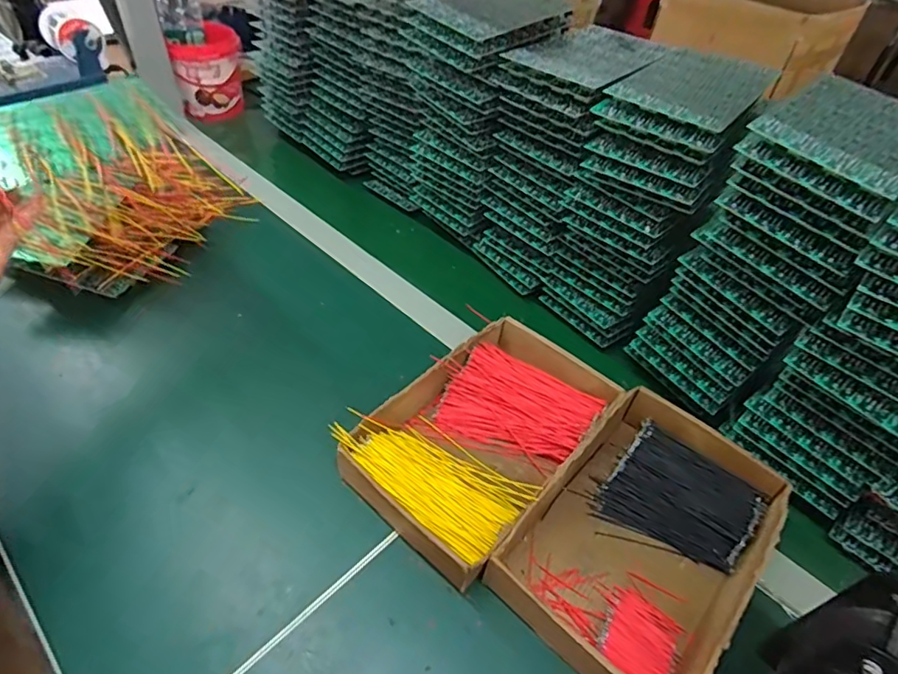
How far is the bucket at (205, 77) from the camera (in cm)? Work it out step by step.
Edges: (205, 20), (205, 121)
True size ~ 17.7 cm
Size in the image = 121 - 20 = 101 px
Focal length ~ 540 px
Depth = focal length * true size / size in the image = 540 * 17.7 / 101 = 94.6 cm
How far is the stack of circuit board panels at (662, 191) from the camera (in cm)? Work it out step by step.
Edges: (711, 54), (567, 323)
True size ~ 33.1 cm
Size in the image = sqrt((711 - 567)**2 + (323 - 54)**2) = 305 px
Depth = focal length * true size / size in the image = 540 * 33.1 / 305 = 58.6 cm
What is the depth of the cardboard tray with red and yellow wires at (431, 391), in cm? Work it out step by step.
Edges: (555, 343), (394, 531)
True size ~ 22.1 cm
Size in the image = sqrt((555 - 394)**2 + (531 - 343)**2) = 248 px
Depth = focal length * true size / size in the image = 540 * 22.1 / 248 = 48.1 cm
